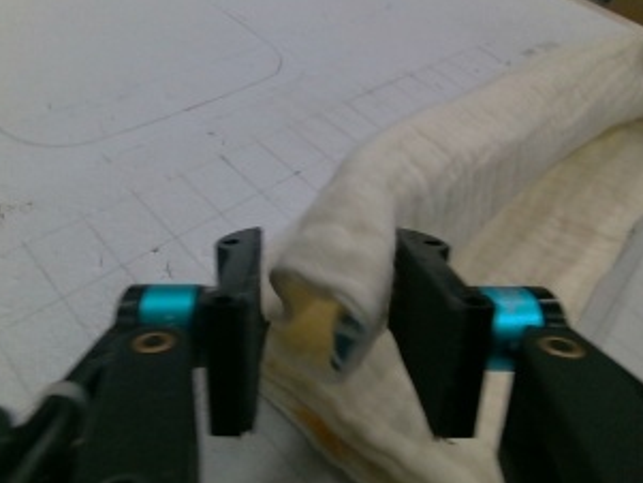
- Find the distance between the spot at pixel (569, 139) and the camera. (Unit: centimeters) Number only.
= 21.2
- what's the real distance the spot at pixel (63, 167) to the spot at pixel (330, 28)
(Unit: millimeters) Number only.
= 190
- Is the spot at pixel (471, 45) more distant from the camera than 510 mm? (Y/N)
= N.
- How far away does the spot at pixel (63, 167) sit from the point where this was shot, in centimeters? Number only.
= 16.1
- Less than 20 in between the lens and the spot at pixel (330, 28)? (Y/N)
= Y.
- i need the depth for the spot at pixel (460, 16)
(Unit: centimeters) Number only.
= 35.0
